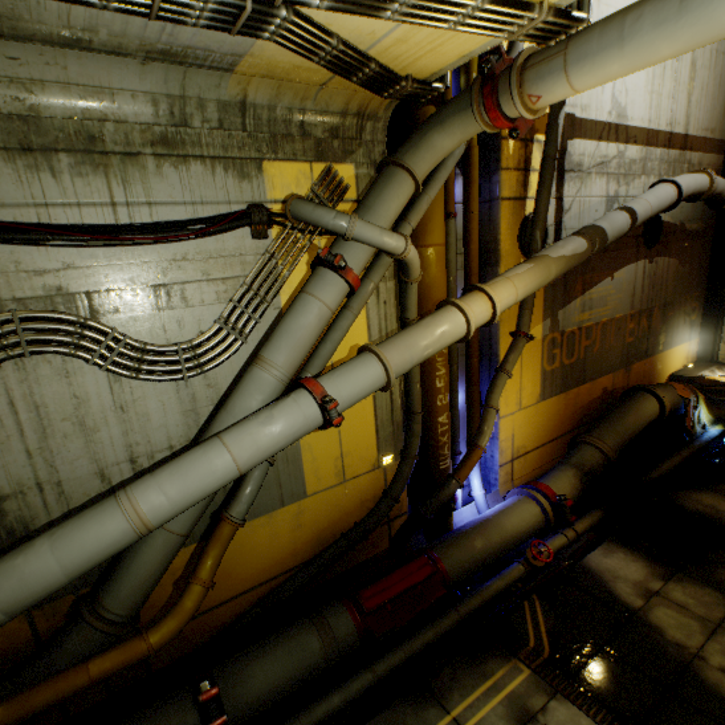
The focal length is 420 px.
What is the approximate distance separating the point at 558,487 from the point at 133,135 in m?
8.44

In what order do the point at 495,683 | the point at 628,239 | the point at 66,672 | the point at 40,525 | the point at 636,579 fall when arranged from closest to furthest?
1. the point at 66,672
2. the point at 40,525
3. the point at 495,683
4. the point at 636,579
5. the point at 628,239

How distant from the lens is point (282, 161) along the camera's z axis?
206 inches

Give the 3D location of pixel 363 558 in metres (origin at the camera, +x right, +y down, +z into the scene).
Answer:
(0.02, 3.30, 6.94)

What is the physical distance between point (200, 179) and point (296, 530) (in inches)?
188

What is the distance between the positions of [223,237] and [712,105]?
43.8 feet

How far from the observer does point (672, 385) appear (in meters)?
10.6

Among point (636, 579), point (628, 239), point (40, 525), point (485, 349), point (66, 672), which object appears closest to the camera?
point (66, 672)

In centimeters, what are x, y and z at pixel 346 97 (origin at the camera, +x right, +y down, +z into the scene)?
(-20, -318, 530)

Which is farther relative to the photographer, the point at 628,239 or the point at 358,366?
the point at 628,239

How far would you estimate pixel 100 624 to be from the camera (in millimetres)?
4004

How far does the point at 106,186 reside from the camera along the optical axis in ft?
13.9

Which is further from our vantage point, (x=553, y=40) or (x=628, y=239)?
(x=628, y=239)

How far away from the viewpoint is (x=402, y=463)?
6.87m

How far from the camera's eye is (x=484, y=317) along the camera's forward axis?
19.4 ft

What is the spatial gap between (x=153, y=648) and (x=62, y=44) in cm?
552

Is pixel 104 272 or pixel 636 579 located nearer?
pixel 104 272

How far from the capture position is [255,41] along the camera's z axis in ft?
12.7

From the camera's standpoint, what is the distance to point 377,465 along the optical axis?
6.81 m

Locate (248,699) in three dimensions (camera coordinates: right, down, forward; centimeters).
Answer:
(-130, 383, 457)

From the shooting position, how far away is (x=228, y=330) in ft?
16.5

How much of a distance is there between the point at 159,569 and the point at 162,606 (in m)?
1.24

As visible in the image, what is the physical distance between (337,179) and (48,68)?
10.1 ft
